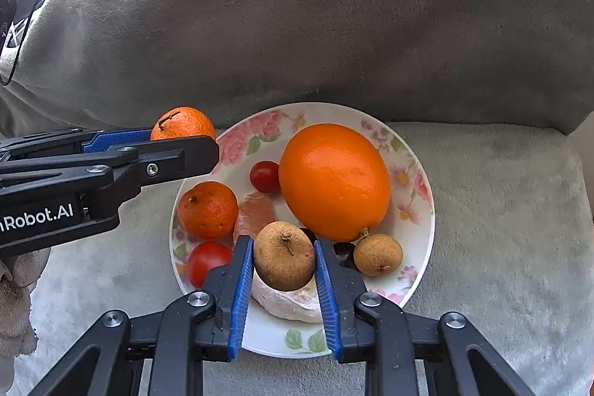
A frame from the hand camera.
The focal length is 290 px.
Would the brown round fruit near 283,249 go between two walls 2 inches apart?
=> Yes
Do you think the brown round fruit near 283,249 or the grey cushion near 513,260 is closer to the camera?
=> The brown round fruit
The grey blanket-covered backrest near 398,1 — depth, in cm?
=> Approx. 13.1 centimeters
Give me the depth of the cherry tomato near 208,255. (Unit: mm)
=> Approx. 162 millimeters
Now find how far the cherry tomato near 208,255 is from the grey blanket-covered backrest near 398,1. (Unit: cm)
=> Approx. 18.6 centimeters
